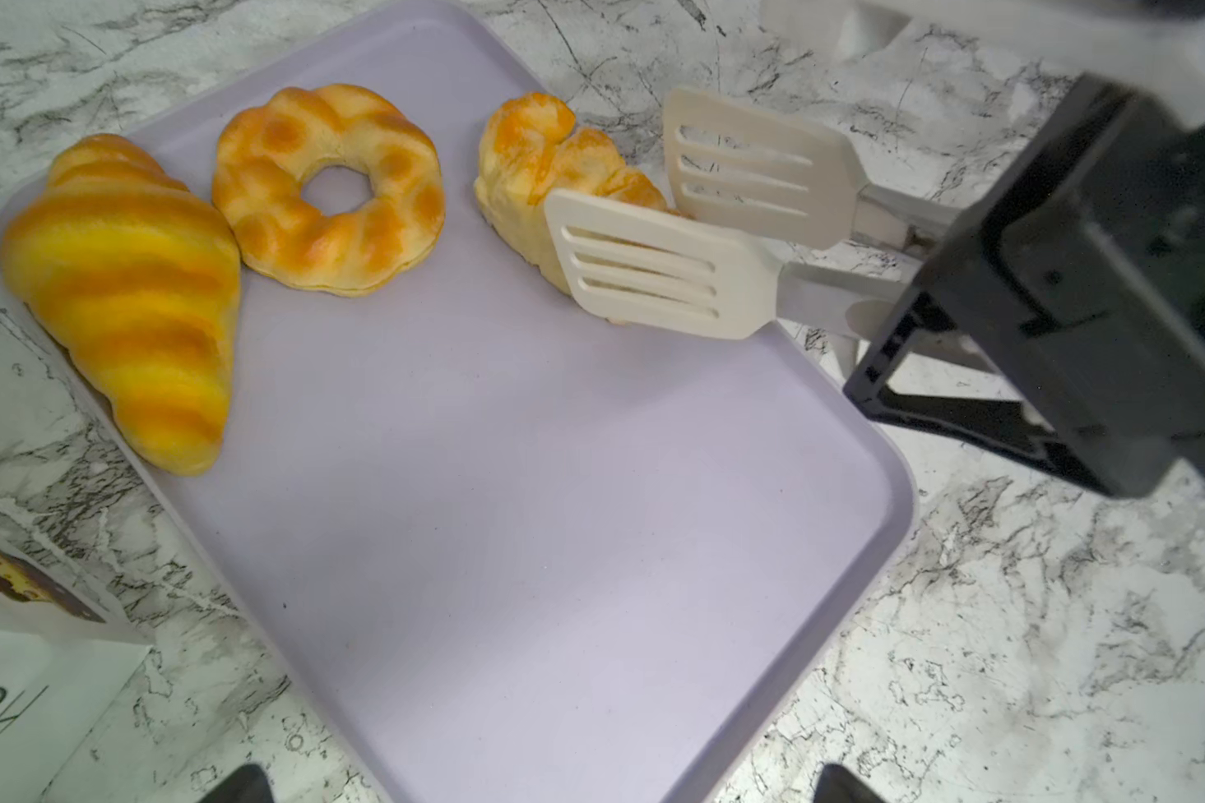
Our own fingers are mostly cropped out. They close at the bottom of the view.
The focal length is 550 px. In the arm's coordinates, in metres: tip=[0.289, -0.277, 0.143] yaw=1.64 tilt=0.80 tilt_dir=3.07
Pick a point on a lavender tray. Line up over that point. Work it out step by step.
Lavender tray: at (577, 573)
Going straight down, the gripper lands at: (481, 732)
Offset right in the image ~ 0.040 m
Offset up in the image ~ 0.060 m
Image right, in the arm's axes = (cos(yaw), sin(yaw)) = (cos(1.64), sin(1.64)) = (-0.069, 0.998)
Image up, in the arm's axes = (-sin(yaw), cos(yaw)) = (-0.998, -0.069)
Move = offset right * image right + offset up * image up = 0.040 * (-0.069, 0.998) + 0.060 * (-0.998, -0.069) = (-0.063, 0.036) m
Goal = tip + move = (0.289, -0.277) + (-0.063, 0.036) = (0.226, -0.241) m
Length of the move = sqrt((-0.063)**2 + 0.036**2) = 0.073 m
Lined up before moving (within 0.02 m)? 0.073 >= 0.02, so no
